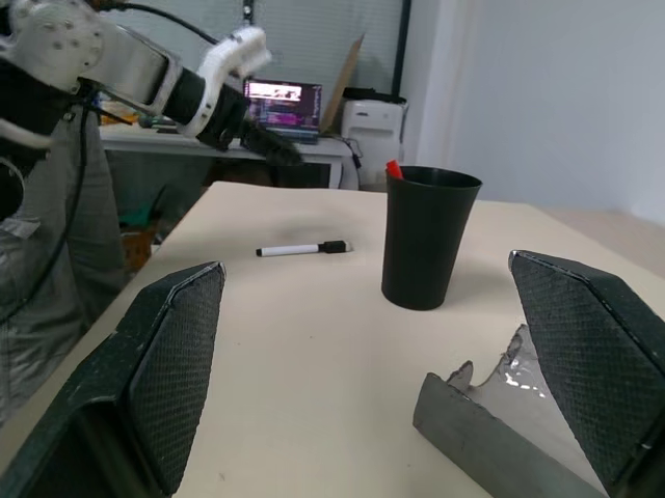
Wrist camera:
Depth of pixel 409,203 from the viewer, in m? Around 0.325m.
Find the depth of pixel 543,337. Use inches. Roughly 3.4in from the viewpoint.
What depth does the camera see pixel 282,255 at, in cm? It's 44.8cm away.
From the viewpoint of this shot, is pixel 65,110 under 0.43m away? Yes.
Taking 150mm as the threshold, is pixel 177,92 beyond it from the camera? Yes.
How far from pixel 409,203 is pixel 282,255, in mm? My estimate is 174mm.
